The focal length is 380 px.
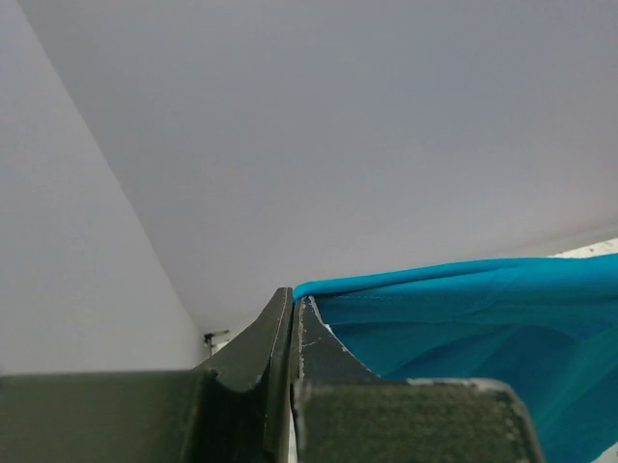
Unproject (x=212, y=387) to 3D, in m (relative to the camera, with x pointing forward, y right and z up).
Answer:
(0.039, -0.011, -0.016)

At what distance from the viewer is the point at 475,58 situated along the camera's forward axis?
0.599m

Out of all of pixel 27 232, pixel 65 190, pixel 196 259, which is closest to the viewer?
pixel 27 232

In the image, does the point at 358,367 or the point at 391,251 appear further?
the point at 391,251

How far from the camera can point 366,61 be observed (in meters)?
0.570

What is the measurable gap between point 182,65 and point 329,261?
450mm

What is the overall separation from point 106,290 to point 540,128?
77.6 centimetres

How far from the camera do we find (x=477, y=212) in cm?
78.8

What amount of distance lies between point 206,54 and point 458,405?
23.03 inches

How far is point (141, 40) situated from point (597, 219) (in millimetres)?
998

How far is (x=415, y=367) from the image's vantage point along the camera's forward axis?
0.176 m

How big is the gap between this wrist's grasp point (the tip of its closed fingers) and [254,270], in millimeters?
625

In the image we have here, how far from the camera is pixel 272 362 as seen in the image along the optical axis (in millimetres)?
80

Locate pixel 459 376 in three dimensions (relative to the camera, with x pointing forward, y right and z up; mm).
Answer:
(178, 68, -68)

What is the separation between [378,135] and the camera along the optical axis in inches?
25.30

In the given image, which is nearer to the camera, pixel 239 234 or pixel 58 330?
pixel 58 330

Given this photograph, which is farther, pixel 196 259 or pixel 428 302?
pixel 196 259

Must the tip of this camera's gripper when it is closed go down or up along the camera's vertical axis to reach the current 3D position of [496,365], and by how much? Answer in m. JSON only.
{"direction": "down", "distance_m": 0.039}

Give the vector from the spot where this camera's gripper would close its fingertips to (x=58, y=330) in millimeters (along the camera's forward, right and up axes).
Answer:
(233, -255, -74)

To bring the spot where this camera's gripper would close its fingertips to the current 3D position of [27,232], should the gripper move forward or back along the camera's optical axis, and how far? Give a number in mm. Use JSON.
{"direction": "forward", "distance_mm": 224}

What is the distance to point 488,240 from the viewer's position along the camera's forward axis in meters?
0.843

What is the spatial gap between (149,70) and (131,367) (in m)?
0.412

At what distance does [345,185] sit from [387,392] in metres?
0.665

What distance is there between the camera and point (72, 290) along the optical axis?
0.421 metres

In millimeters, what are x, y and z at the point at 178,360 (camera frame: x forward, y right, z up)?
(671, -246, -226)

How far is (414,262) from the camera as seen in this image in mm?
837

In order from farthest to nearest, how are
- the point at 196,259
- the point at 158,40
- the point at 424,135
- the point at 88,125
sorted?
the point at 196,259 → the point at 424,135 → the point at 88,125 → the point at 158,40
